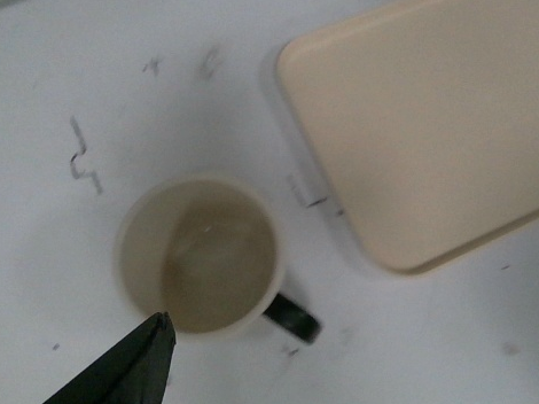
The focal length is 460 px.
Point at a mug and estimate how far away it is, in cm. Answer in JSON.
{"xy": [200, 256], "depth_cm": 34.4}
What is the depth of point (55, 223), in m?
0.352
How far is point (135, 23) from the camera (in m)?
0.413
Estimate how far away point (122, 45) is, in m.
0.405
